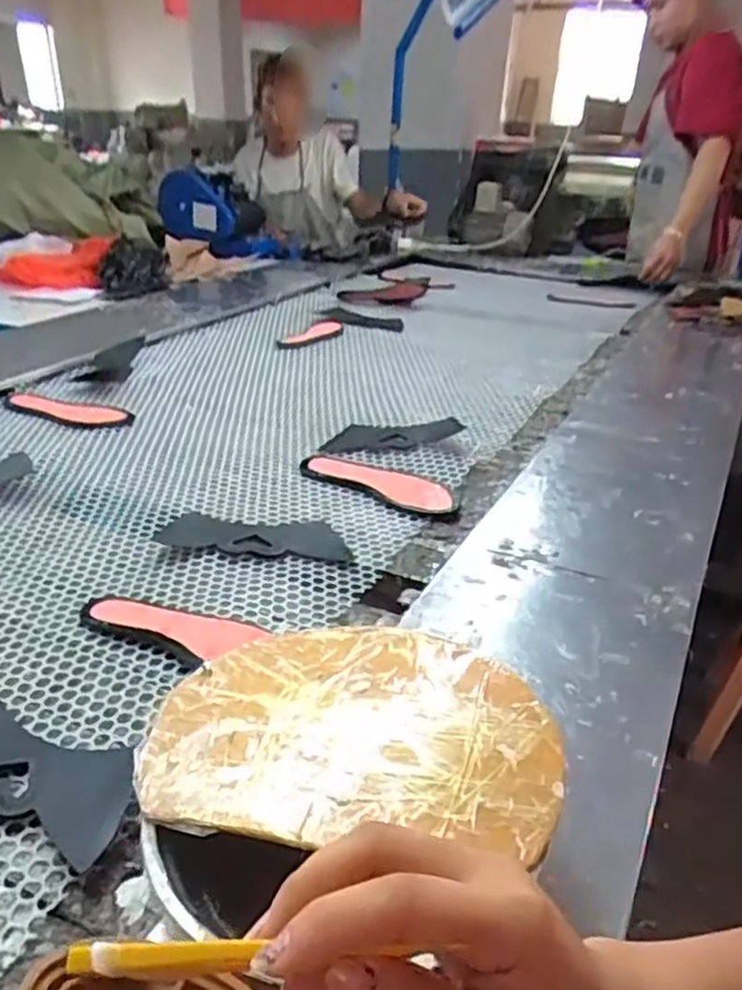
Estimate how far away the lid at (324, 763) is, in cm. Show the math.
Edge pixels: (147, 730), (566, 766)
Physical size ≈ 26.0 cm
Size in the image = √((566 − 147)² + (766 − 730)²) = 421 px
Focal length ≈ 730 px
Distance = focal length × physical size / size in the image = 730 × 26.0 / 421 = 45.1 cm
